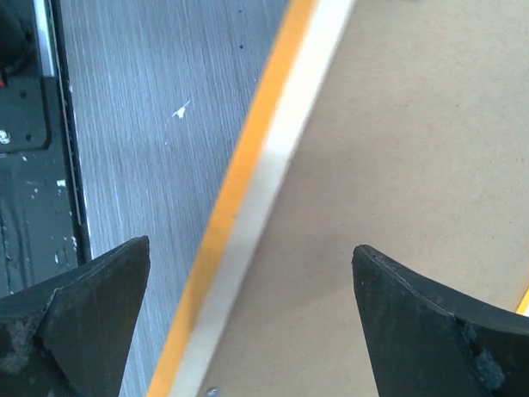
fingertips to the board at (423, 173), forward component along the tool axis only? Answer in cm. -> about 5.5cm
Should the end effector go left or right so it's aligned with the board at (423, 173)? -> right
